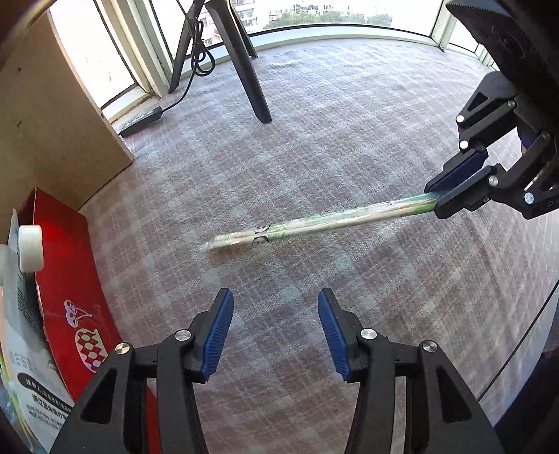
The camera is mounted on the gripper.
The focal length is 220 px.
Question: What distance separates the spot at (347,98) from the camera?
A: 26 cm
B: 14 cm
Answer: A: 26 cm

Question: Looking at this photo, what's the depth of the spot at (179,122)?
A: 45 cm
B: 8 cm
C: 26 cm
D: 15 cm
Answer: C: 26 cm

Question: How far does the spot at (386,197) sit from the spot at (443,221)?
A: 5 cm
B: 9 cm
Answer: B: 9 cm

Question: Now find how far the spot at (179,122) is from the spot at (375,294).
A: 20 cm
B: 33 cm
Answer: B: 33 cm

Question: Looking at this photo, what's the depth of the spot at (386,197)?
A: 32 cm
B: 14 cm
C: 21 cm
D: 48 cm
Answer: C: 21 cm

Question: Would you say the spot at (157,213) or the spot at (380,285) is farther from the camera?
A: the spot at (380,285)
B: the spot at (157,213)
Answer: B: the spot at (157,213)

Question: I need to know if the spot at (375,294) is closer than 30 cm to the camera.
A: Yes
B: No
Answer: A: Yes

